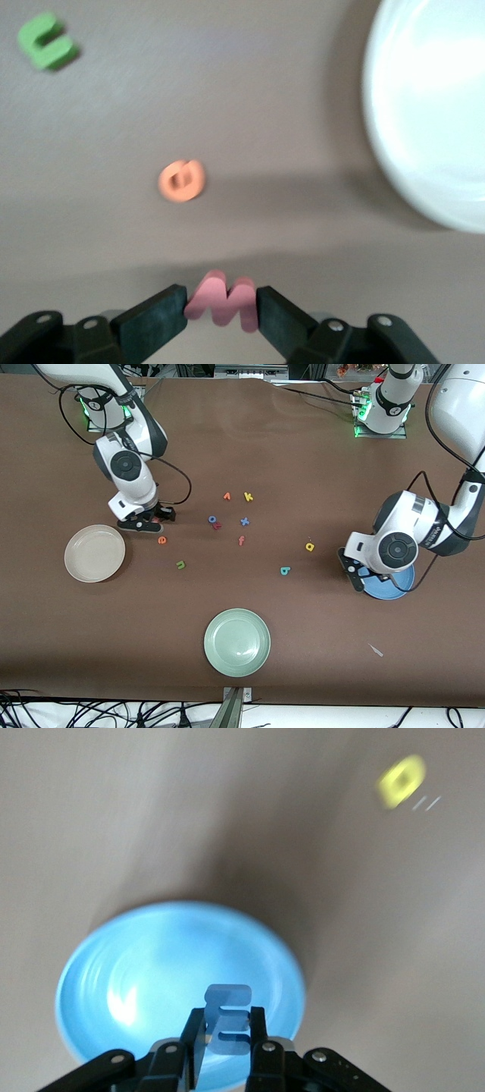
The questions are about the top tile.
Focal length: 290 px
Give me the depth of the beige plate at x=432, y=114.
7.5 in

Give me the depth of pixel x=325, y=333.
4.1 in

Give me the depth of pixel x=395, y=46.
7.0 in

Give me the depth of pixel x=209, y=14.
6.9 in

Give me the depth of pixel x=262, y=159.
7.6 in

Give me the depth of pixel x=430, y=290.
8.7 in

